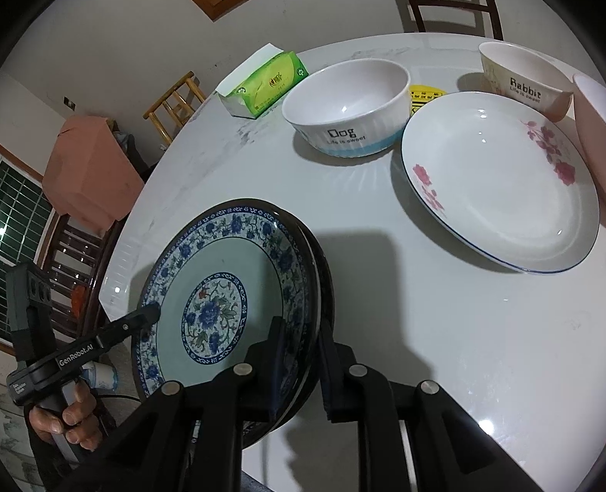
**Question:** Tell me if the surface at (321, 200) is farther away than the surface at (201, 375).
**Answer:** Yes

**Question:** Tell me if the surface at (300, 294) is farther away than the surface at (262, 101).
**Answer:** No

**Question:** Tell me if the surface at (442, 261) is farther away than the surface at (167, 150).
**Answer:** No

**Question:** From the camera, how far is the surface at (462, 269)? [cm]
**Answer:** 13 cm

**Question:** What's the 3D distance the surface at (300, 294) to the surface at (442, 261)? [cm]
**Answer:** 9 cm

